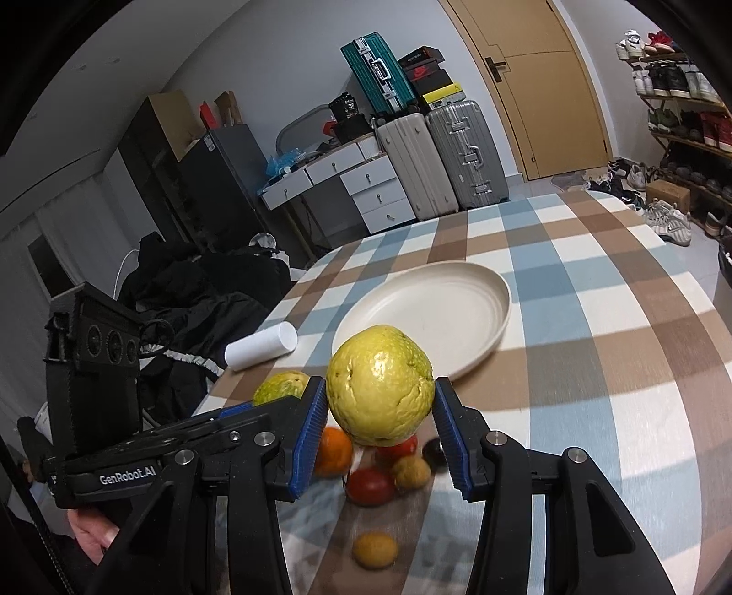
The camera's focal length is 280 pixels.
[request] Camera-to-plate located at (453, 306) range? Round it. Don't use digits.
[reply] twelve inches
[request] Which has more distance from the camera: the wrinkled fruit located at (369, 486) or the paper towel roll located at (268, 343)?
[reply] the paper towel roll
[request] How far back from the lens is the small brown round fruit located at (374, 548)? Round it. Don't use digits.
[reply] five inches
